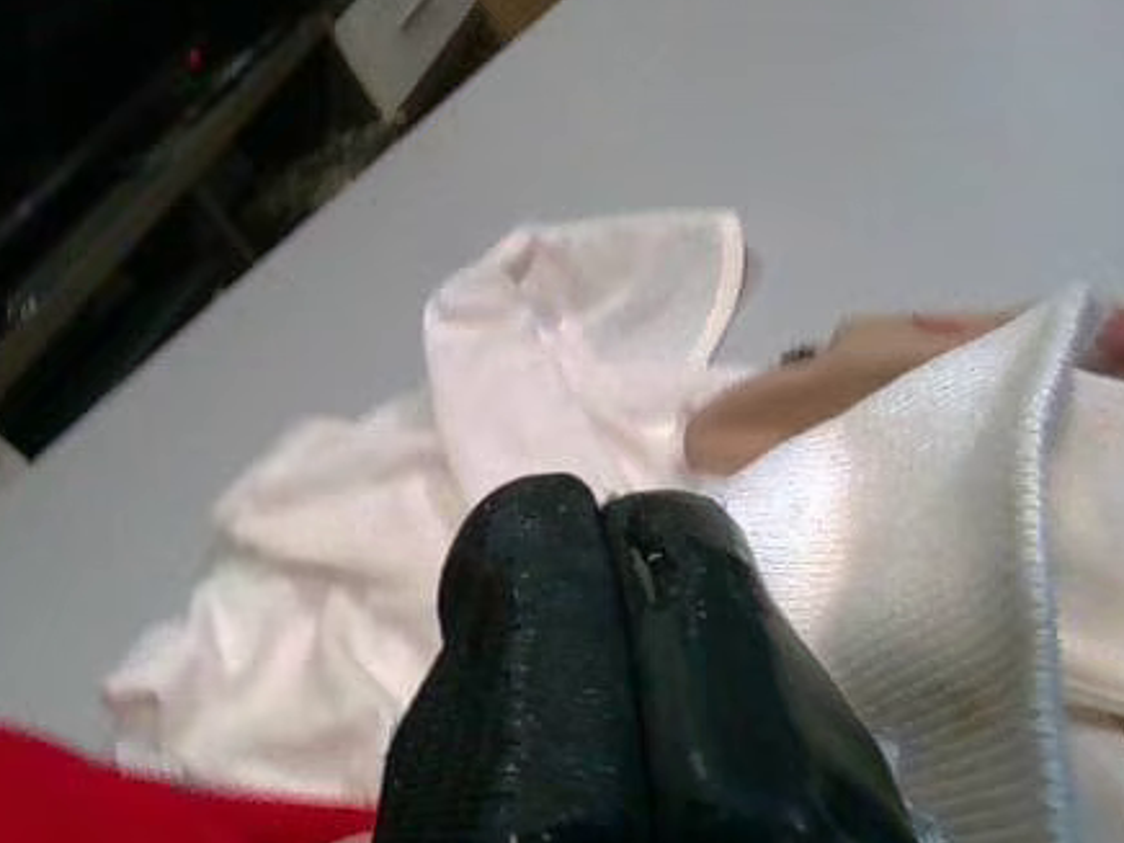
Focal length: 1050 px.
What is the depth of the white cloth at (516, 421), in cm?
39.0
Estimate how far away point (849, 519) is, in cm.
10.9
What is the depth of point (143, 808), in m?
0.347
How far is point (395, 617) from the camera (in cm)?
35.2
